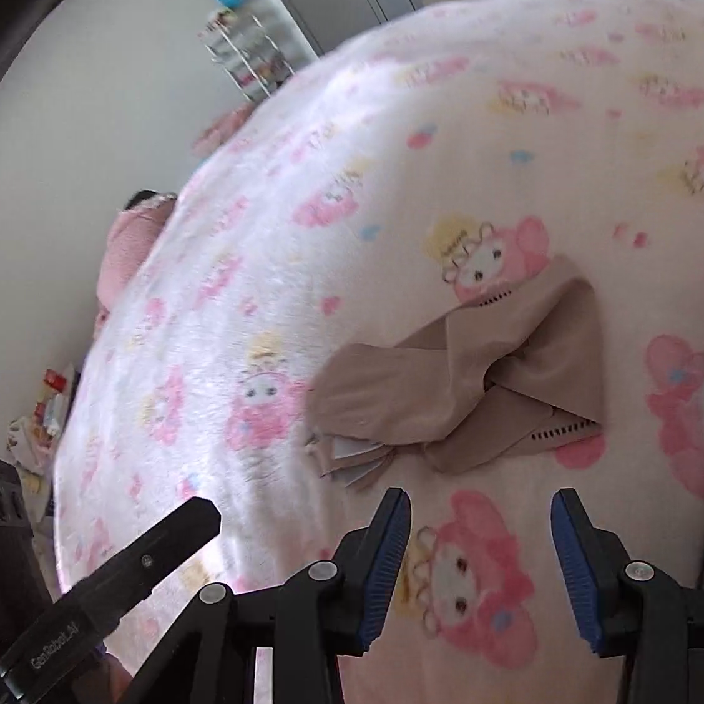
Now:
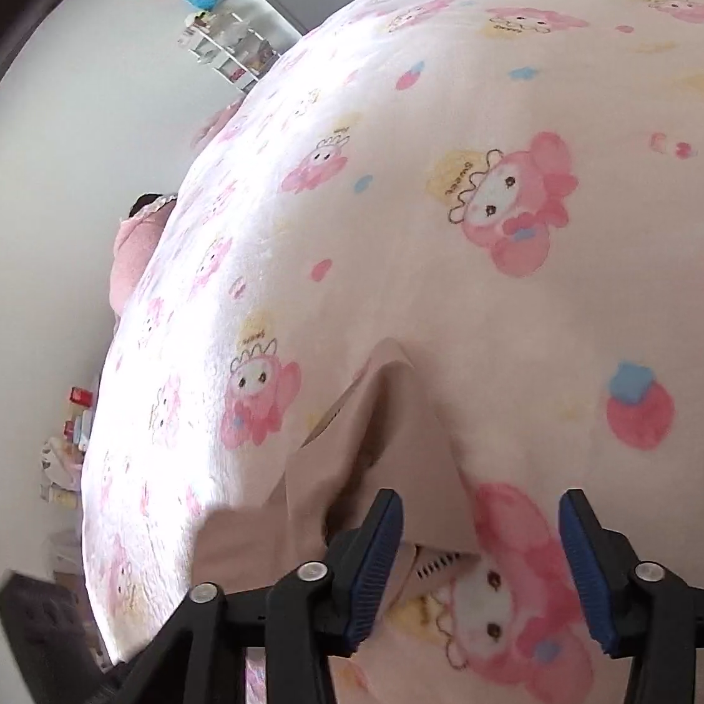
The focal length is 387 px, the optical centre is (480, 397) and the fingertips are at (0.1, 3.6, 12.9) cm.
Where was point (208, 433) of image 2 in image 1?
[211, 434]
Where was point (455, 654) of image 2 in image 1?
[430, 623]
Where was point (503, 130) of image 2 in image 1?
[496, 206]
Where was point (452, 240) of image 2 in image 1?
[445, 297]
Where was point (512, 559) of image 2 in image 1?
[476, 548]
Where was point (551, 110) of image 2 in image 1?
[538, 195]
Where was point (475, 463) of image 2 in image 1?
[450, 473]
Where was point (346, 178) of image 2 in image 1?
[357, 224]
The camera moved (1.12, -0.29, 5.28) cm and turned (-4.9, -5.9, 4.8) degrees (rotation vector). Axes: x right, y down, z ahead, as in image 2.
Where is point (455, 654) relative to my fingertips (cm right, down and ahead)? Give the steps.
Same point in image 1: (430, 623)
Lens distortion: too large to triangulate
Estimated depth ≈ 13.9 cm
Right of the camera ≈ -1.1 cm
Down from the camera ≈ 11.0 cm
From the fingertips = (right, down, depth) - fingertips = (-1.1, 11.0, 13.9) - (0.1, 3.6, 12.9) = (-1.2, 7.4, 1.0) cm
Between the fingers? no
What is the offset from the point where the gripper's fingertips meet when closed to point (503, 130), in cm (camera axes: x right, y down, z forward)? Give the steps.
Same point in image 1: (496, 206)
Lens distortion: too large to triangulate
Estimated depth ≈ 19.2 cm
Right of the camera ≈ 1.4 cm
Down from the camera ≈ -16.1 cm
From the fingertips = (right, down, depth) - fingertips = (1.4, -16.1, 19.2) - (0.1, 3.6, 12.9) = (1.3, -19.7, 6.3) cm
Between the fingers? no
